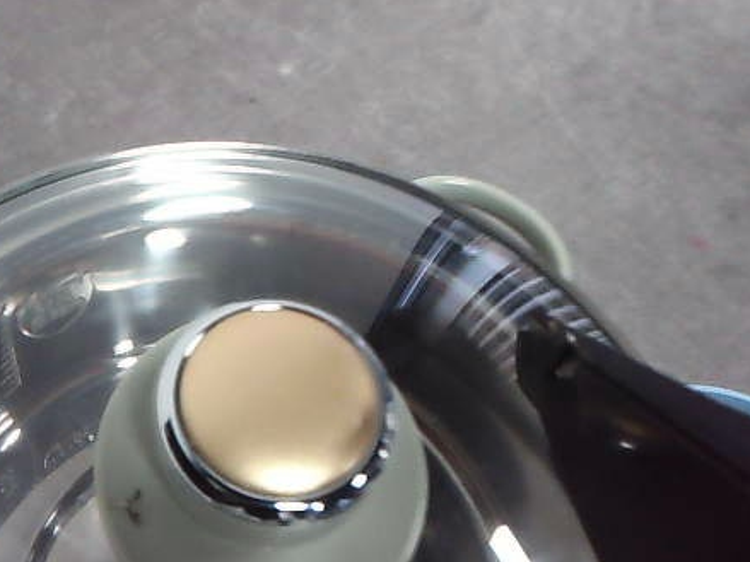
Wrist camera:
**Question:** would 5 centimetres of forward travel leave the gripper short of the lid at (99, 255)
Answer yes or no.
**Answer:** Yes.

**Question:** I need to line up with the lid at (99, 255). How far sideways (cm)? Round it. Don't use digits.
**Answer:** Left by five centimetres.

